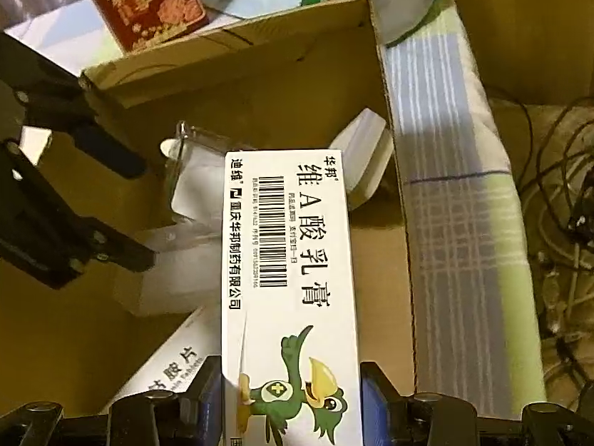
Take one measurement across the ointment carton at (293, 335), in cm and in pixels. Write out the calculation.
Actual span ≈ 3.3 cm
Edge pixels: (223, 337), (357, 334)
Apparent span = √((357 - 223)² + (337 - 334)²) = 134 px
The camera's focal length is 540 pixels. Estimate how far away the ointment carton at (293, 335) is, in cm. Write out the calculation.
Distance from the camera = focal length · actual span / apparent span = 540 · 3.3 / 134 = 13.3 cm
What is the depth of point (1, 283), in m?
0.255
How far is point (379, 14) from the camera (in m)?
0.438
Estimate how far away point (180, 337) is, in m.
0.321
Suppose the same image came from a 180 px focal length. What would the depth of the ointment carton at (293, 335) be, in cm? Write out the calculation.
Distance from the camera = focal length · actual span / apparent span = 180 · 3.3 / 134 = 4.4 cm
